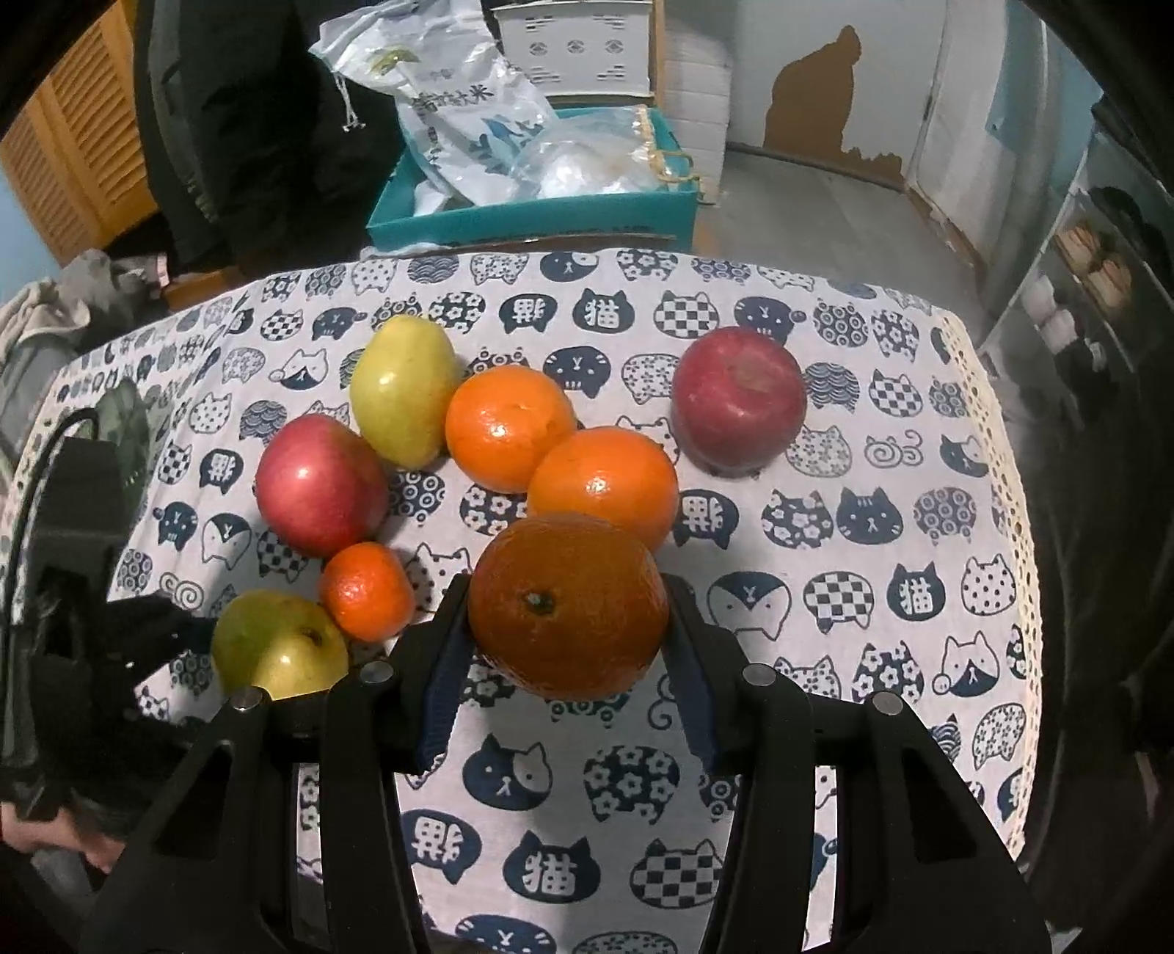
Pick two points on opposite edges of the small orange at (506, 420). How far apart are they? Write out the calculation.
Physical span ≈ 6.0 cm
Edges: (464, 472), (545, 374)
Span in the image = sqrt((545 - 464)^2 + (472 - 374)^2) = 127 px
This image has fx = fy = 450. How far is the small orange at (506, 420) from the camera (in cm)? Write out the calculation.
Depth = focal length * physical span / span in the image = 450 * 6.0 / 127 = 21.3 cm
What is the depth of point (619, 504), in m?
0.174
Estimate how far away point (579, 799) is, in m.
0.158
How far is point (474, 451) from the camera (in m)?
0.207
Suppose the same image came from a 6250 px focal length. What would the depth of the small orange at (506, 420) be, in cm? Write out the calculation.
Depth = focal length * physical span / span in the image = 6250 * 6.0 / 127 = 295.3 cm
